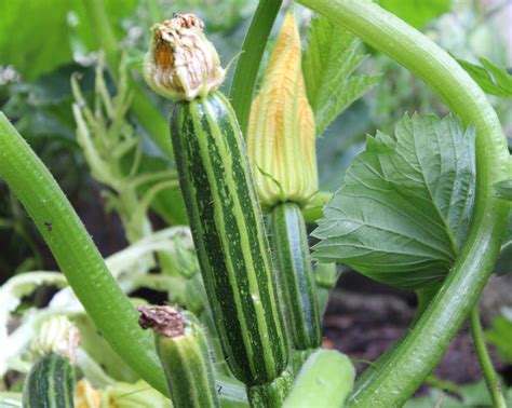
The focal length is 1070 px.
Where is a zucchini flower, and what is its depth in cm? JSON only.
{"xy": [284, 126], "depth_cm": 63.5}
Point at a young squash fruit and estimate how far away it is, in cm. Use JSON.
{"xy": [218, 202], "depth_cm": 50.5}
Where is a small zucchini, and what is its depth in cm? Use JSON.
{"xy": [296, 275], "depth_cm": 59.4}
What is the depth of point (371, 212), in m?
0.602
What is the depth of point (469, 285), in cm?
57.3
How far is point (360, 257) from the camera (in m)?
0.606
